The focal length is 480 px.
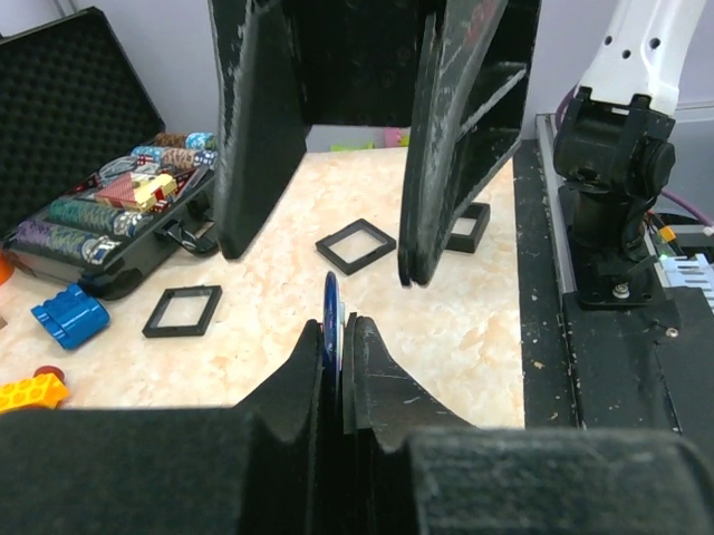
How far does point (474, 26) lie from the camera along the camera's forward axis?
0.109 metres

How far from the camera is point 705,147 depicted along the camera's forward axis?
0.599 metres

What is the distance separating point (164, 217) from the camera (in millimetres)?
594

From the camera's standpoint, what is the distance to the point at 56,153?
672mm

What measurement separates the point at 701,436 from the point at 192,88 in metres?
0.818

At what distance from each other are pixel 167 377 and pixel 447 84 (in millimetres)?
431

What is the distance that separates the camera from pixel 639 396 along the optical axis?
0.363 meters

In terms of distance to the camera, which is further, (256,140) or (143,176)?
(143,176)

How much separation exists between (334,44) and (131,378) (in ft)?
1.369

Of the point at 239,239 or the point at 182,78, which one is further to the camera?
the point at 182,78

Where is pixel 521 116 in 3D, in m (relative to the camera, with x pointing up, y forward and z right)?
(0.048, 0.153, 0.052)

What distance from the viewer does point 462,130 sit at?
122mm

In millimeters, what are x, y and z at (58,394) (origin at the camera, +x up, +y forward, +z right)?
(-120, 443, -282)

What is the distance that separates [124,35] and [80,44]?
0.097 meters

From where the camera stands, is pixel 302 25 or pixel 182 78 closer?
pixel 302 25

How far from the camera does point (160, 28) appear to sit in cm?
75.0

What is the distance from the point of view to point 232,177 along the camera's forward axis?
120mm
